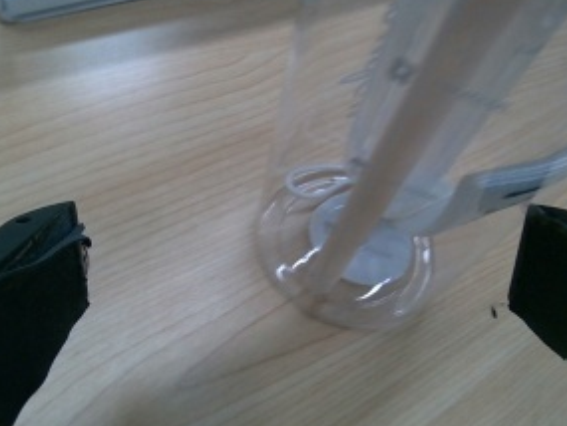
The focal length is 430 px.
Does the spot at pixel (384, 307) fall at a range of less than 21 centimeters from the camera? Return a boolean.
true
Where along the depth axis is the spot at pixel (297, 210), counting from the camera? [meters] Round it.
It's 0.18 meters away.
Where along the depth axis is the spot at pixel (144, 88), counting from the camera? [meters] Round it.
Roughly 0.20 meters.
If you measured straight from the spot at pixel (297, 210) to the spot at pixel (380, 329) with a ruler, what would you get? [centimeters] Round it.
Around 6 centimeters.
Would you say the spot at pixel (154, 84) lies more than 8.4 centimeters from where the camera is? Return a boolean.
true
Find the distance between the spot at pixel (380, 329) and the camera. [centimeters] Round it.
Its depth is about 16 centimeters.
